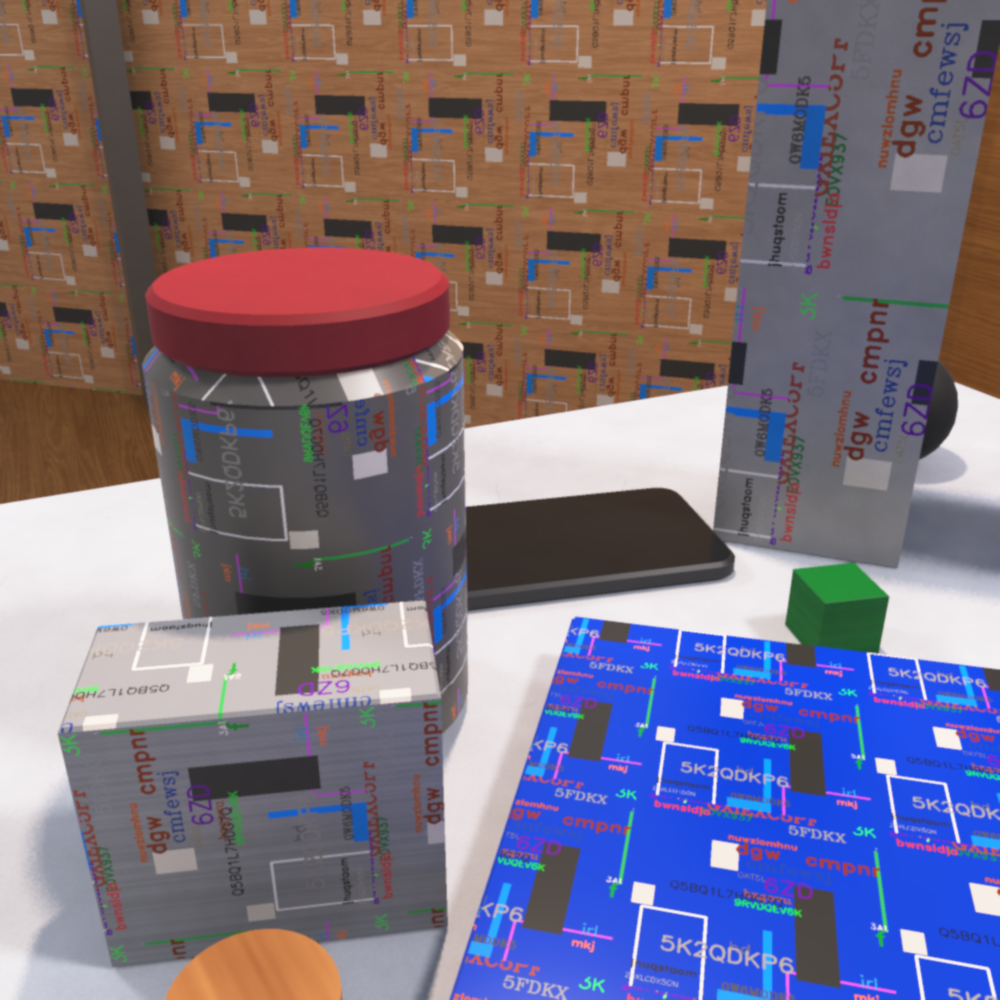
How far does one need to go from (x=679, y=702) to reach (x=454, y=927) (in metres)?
0.09

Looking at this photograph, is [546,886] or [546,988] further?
[546,886]

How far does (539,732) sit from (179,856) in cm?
10.2

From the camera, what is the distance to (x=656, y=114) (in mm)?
2536

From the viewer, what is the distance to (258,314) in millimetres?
230

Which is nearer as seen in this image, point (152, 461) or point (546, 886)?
point (546, 886)

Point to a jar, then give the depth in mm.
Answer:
(313,438), 238 mm

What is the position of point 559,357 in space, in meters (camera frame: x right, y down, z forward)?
(0.169, -0.404, 2.875)

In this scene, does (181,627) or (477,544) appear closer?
(181,627)

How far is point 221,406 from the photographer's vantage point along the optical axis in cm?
23.6

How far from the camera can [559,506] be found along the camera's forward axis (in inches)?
16.94

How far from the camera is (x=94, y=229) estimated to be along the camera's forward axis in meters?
3.13

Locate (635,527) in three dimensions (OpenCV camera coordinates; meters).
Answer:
(0.055, 0.011, 0.413)

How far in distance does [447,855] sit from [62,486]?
269.0 cm

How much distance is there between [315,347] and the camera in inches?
9.16

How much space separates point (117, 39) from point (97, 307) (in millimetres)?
838

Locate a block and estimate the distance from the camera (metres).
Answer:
[836, 608], 0.333 metres

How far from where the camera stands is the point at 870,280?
1.175ft

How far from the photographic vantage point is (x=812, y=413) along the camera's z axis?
384 millimetres
